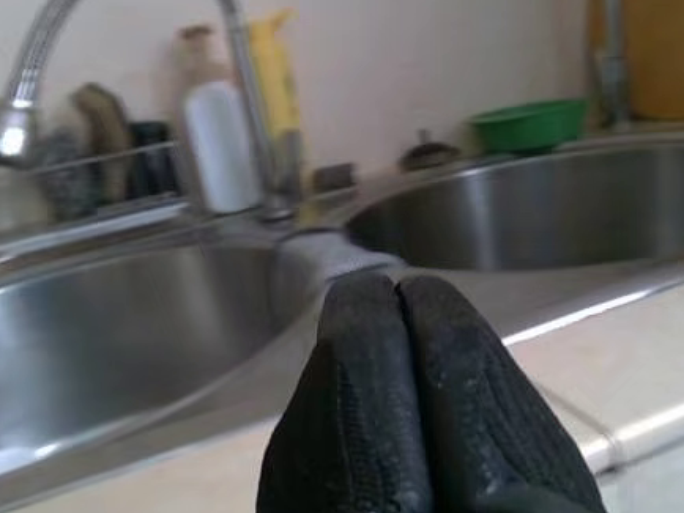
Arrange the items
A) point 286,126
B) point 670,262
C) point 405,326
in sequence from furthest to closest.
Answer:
point 286,126, point 670,262, point 405,326

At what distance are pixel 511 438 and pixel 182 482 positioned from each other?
16.4cm

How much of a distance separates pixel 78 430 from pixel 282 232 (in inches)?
9.98

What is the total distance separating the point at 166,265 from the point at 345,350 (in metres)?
0.550

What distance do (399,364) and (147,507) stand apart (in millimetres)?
153

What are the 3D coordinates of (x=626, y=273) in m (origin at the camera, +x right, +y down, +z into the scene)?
(0.135, 0.008, 0.304)

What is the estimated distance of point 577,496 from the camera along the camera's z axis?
2.40 inches

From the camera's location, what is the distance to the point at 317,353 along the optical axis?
0.075 meters

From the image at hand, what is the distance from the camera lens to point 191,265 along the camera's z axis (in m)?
0.591

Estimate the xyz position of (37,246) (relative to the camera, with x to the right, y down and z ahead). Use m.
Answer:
(-0.280, -0.010, 0.598)

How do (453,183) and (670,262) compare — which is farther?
(453,183)

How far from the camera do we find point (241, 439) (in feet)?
0.725

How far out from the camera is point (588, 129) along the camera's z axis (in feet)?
2.508

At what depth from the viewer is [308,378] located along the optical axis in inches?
2.88

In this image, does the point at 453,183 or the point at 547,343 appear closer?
the point at 547,343

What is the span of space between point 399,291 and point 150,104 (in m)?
0.645

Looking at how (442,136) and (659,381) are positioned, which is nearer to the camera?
(659,381)

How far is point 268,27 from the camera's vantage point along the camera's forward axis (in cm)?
67.5

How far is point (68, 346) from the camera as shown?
586mm

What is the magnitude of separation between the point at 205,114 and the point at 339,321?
0.592m

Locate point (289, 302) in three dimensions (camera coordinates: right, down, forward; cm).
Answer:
(-4.0, 3.5, 49.4)

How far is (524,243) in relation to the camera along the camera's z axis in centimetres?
69.0

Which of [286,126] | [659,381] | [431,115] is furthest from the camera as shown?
[431,115]
